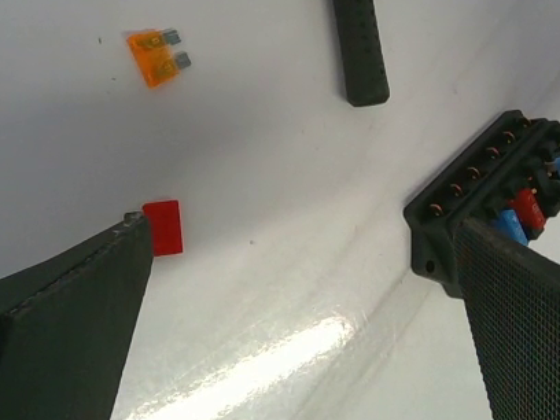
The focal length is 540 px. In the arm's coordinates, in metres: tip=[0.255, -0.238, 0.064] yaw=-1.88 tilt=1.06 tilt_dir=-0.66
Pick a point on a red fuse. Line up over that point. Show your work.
Red fuse: at (526, 206)
Going straight down, the gripper lands at: (203, 220)
Error right in the picture ≈ 0.137 m
Error up in the picture ≈ 0.005 m
Picture right, in the arm's axes = (cos(yaw), sin(yaw)) = (cos(-1.88), sin(-1.88)) = (-0.304, -0.953)
Picture up, in the arm's axes = (-sin(yaw), cos(yaw)) = (0.953, -0.304)
Move = error right × picture right + error up × picture up = 0.137 × (-0.304, -0.953) + 0.005 × (0.953, -0.304) = (-0.037, -0.132) m
New position = tip + move = (0.255, -0.238) + (-0.037, -0.132) = (0.218, -0.370) m
Length of the move = √((-0.037)² + (-0.132)²) = 0.137 m
Lined up before the move (within 0.02 m)? 0.137 ≥ 0.02, so no
